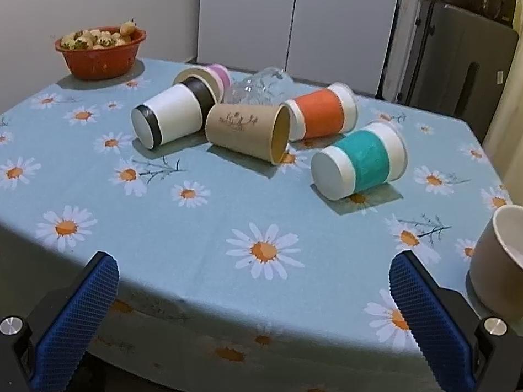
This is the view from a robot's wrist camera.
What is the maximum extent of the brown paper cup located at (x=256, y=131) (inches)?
4.0in.
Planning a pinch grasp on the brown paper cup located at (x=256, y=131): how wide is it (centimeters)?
5.6cm.
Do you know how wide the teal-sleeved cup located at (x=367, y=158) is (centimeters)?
6.1cm.
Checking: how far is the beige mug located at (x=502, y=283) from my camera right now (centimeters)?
20.9cm.
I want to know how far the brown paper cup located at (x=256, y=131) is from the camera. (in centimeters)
36.9cm.
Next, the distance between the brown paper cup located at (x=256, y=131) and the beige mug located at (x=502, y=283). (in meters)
0.289m.
